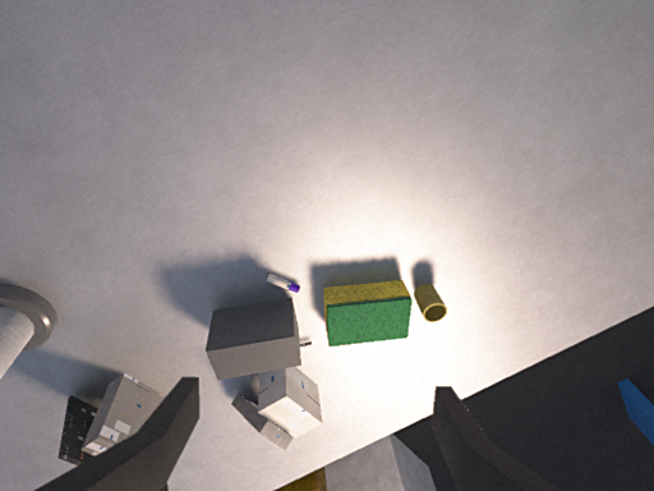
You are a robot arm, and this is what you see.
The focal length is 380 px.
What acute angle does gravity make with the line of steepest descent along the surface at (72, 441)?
29°
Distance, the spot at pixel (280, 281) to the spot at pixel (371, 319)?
12.3 centimetres
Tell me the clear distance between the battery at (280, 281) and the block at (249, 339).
1.2 centimetres
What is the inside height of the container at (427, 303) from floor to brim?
3.7 centimetres
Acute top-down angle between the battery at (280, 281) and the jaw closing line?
29°
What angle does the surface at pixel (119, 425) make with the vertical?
0°
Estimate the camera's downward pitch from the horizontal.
57°
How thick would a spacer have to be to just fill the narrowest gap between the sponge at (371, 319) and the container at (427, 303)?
1.5 centimetres
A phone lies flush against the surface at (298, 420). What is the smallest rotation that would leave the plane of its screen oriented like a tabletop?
0°
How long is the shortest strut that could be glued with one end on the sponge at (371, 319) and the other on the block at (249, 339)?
3.6 centimetres
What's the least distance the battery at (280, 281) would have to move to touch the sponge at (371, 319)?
3.1 centimetres
